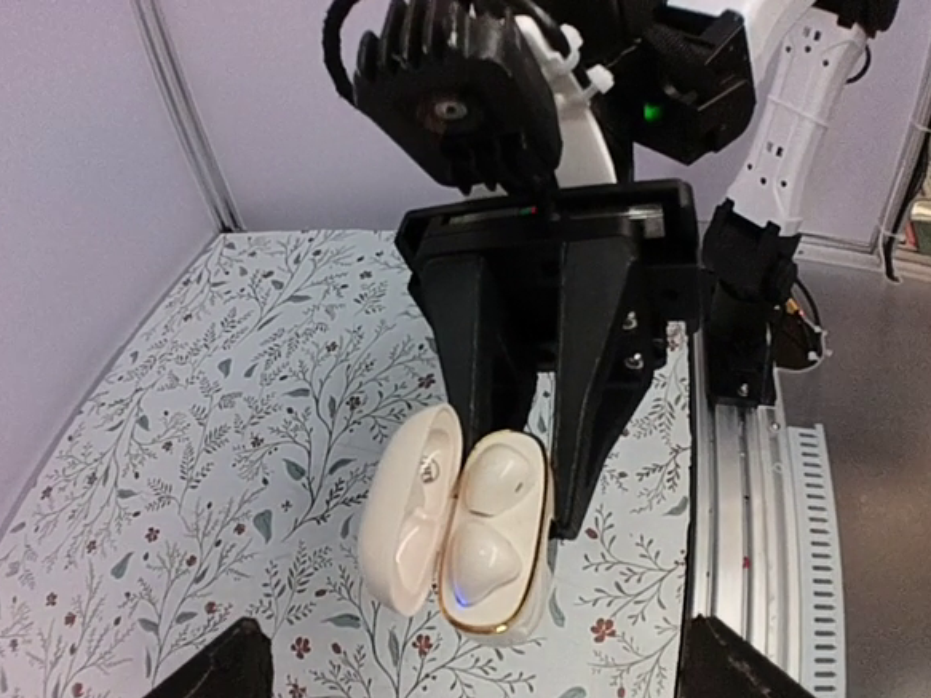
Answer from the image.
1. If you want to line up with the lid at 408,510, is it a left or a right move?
left
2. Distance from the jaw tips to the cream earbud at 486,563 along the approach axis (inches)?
0.8 inches
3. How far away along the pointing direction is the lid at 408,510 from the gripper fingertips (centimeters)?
2.9 centimeters
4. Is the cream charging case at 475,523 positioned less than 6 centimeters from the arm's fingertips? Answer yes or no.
yes
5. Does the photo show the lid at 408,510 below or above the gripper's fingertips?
above
